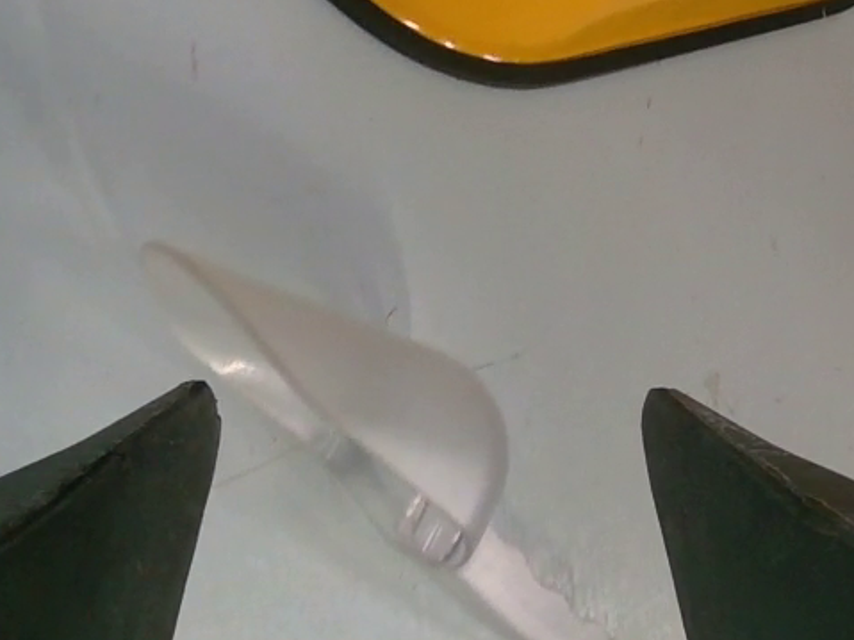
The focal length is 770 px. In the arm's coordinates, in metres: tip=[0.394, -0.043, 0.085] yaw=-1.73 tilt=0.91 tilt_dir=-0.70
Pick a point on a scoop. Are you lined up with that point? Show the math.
Scoop: at (343, 380)
Going straight down, the gripper lands at: (269, 343)
Gap right in the picture ≈ 0.023 m
Gap up in the picture ≈ -0.013 m
Picture right, in the arm's axes = (cos(yaw), sin(yaw)) = (cos(-1.73), sin(-1.73)) = (-0.159, -0.987)
Picture up, in the arm's axes = (-sin(yaw), cos(yaw)) = (0.987, -0.159)
Move = gap right × picture right + gap up × picture up = 0.023 × (-0.159, -0.987) + (-0.013) × (0.987, -0.159) = (-0.016, -0.021) m
New position = tip + move = (0.394, -0.043) + (-0.016, -0.021) = (0.378, -0.064) m
Distance to move = √((-0.016)² + (-0.021)²) = 0.026 m
Lined up (within 0.02 m)? 0.026 ≥ 0.02, so no
